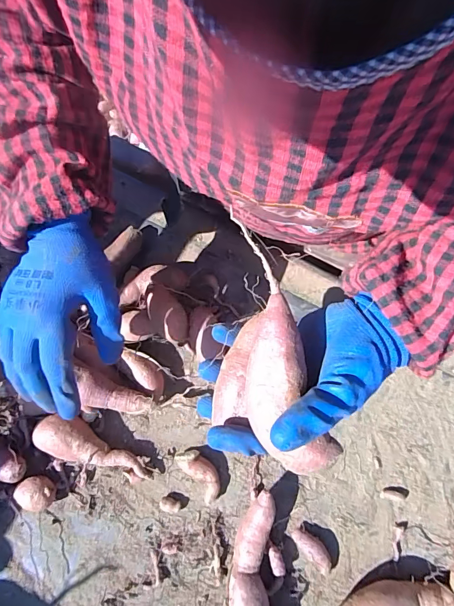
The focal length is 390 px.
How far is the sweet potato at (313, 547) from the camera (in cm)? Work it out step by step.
Opposite edges: (290, 530), (331, 569)
Physical size ≈ 5.7 cm
Apparent size = √((331 − 290)² + (569 − 530)²) = 57 px
Distance from the camera = focal length × physical size / apparent size = 390 × 5.7 / 57 = 39.0 cm
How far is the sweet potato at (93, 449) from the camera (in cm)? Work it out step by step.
Opposite edges: (32, 440), (144, 464)
Physical size ≈ 12.8 cm
Apparent size = √((144 − 32)² + (464 − 440)²) = 115 px
Distance from the camera = focal length × physical size / apparent size = 390 × 12.8 / 115 = 43.4 cm
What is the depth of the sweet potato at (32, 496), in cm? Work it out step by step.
Opposite edges: (12, 494), (56, 493)
Physical size ≈ 4.9 cm
Apparent size = √((56 − 12)² + (494 − 493)²) = 44 px
Distance from the camera = focal length × physical size / apparent size = 390 × 4.9 / 44 = 43.4 cm
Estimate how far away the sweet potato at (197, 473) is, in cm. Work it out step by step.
Opposite edges: (179, 452), (215, 500)
Physical size ≈ 6.5 cm
Apparent size = √((215 − 179)² + (500 − 452)²) = 60 px
Distance from the camera = focal length × physical size / apparent size = 390 × 6.5 / 60 = 42.2 cm
